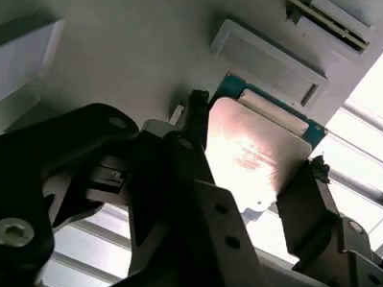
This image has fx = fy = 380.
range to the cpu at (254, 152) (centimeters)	14.4
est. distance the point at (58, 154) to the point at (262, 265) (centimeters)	5.2
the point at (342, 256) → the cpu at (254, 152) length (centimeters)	5.7
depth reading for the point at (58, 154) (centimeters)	8.9
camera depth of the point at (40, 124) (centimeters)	9.6
